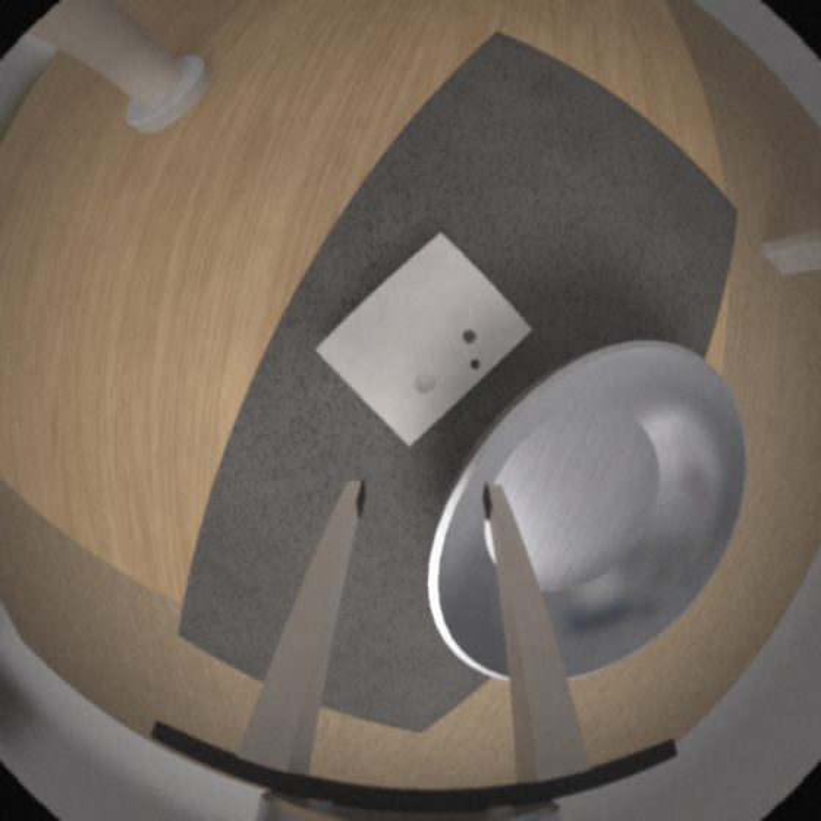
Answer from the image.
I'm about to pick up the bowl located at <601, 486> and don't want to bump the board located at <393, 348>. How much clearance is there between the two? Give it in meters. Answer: 0.026 m
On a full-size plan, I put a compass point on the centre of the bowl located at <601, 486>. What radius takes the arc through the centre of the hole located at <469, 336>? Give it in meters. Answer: 0.144 m
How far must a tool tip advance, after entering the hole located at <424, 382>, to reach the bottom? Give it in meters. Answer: 0.004 m
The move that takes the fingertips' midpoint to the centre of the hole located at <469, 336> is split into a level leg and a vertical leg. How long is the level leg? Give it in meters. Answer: 0.073 m
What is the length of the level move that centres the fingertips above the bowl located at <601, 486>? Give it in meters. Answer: 0.125 m
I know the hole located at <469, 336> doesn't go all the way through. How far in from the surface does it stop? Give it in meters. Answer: 0.012 m
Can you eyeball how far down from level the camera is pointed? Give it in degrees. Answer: 81°
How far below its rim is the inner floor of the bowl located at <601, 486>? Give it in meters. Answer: 0.061 m
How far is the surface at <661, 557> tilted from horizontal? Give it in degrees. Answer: 50°
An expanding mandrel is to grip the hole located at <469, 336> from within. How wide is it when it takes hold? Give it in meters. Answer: 0.008 m
